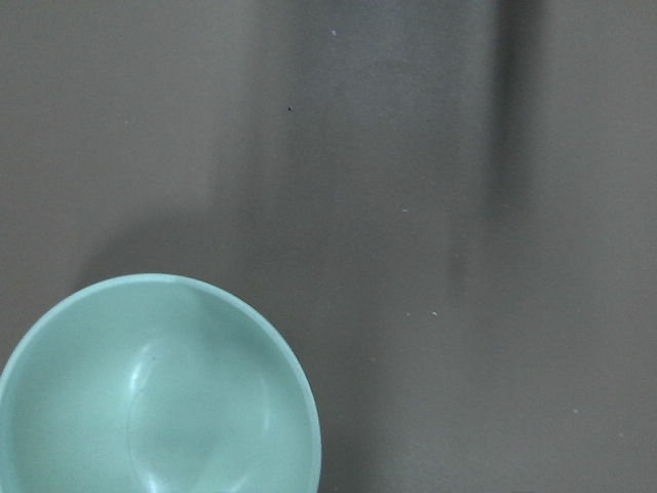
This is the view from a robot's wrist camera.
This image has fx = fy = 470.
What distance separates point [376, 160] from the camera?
Approximately 24.0 centimeters.

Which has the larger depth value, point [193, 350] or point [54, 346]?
Point [193, 350].

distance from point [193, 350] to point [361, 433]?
Approximately 9.4 centimeters.

